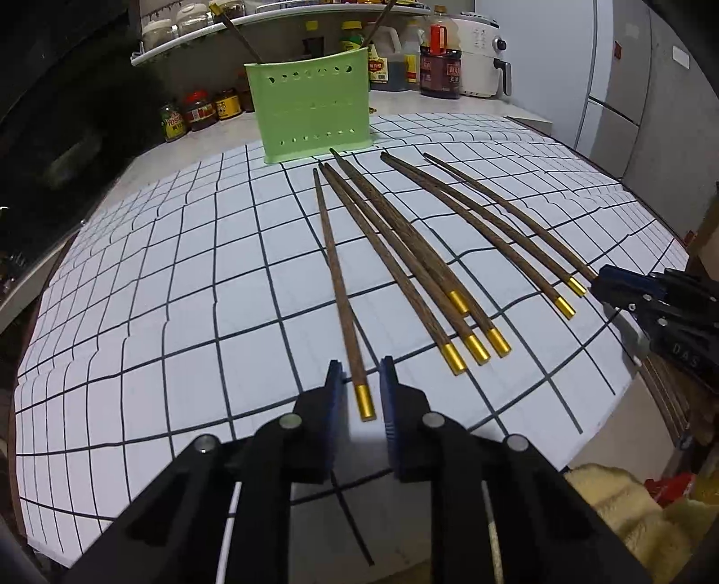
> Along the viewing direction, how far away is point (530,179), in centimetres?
About 25.6 centimetres
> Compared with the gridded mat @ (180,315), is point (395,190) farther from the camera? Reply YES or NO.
YES
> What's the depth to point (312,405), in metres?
About 0.086 metres
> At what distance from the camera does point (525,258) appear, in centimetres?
About 17.6 centimetres
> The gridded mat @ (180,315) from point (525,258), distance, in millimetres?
About 246 millimetres
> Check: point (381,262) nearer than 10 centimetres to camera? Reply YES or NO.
NO
